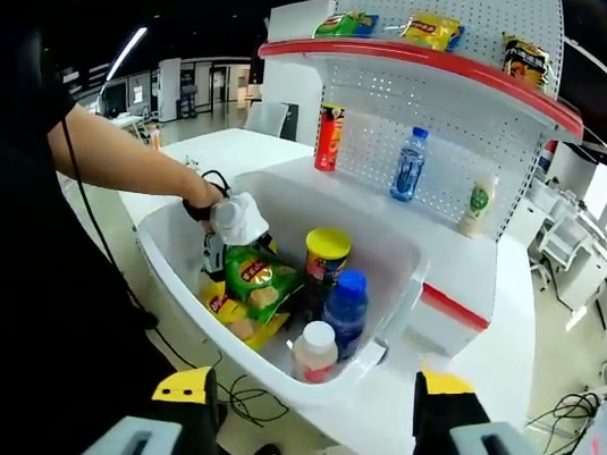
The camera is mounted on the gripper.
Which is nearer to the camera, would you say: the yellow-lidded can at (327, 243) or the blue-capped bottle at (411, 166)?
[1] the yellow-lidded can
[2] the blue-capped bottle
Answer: 1
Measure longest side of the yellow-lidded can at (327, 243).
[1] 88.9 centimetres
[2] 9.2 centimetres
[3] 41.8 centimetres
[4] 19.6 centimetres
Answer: 2
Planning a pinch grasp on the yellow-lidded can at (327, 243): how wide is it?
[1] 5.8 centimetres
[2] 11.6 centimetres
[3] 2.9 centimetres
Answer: 1
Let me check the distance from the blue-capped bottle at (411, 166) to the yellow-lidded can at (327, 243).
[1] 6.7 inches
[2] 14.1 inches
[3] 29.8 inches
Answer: 2
